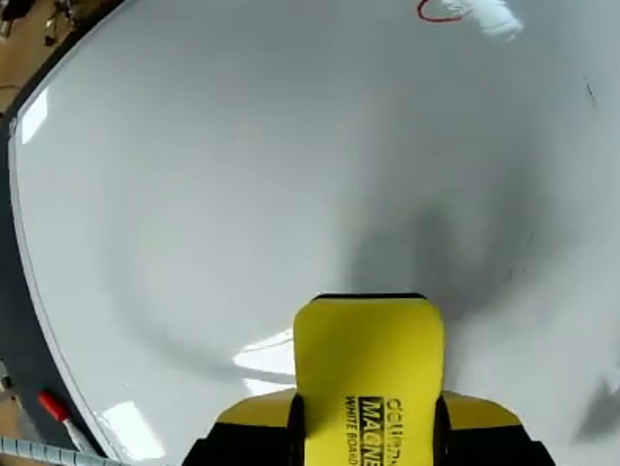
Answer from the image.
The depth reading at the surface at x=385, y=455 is 8.5 cm.
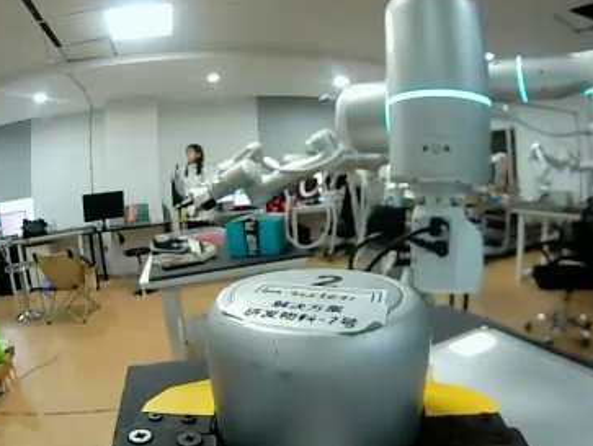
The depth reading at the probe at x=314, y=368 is 5.9 cm.
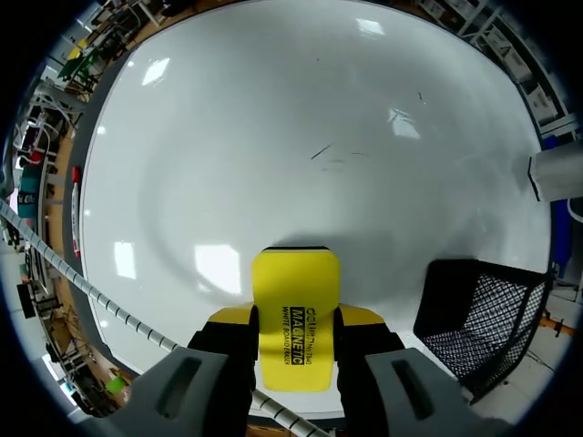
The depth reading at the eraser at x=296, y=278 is 9.6 cm.
